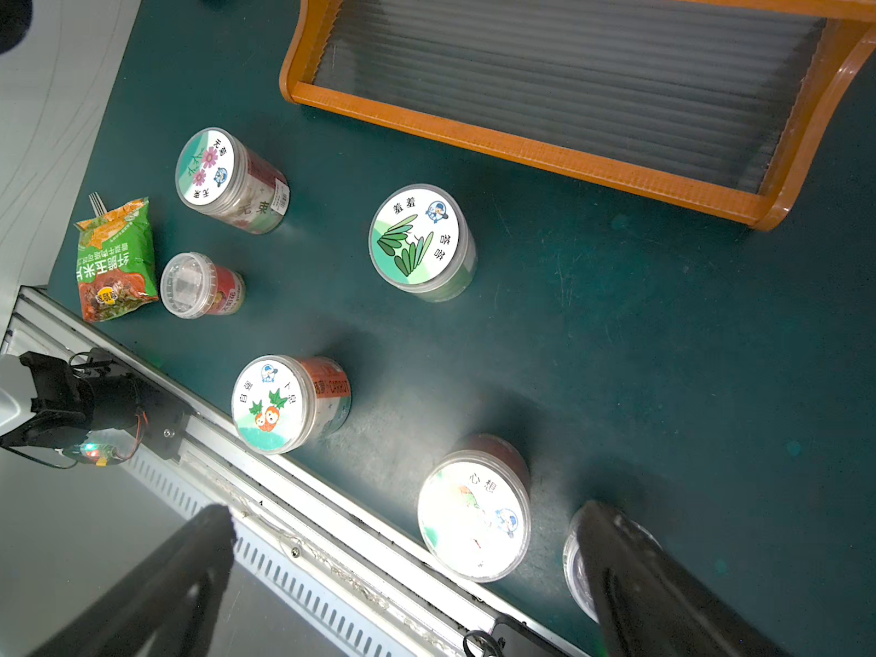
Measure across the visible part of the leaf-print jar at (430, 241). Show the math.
Real size ≈ 8.2 cm
Opposite edges: (374, 265), (467, 226)
Size in pixels = √((467 − 374)² + (265 − 226)²) = 101 px
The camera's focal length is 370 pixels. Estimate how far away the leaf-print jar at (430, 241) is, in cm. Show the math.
Distance from the camera = focal length × real size ÷ size in pixels = 370 × 8.2 ÷ 101 = 30.0 cm
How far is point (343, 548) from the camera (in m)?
0.394
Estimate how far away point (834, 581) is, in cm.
26.9
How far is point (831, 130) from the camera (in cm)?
29.5
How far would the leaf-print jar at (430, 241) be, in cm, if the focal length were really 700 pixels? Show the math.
Distance from the camera = focal length × real size ÷ size in pixels = 700 × 8.2 ÷ 101 = 56.8 cm
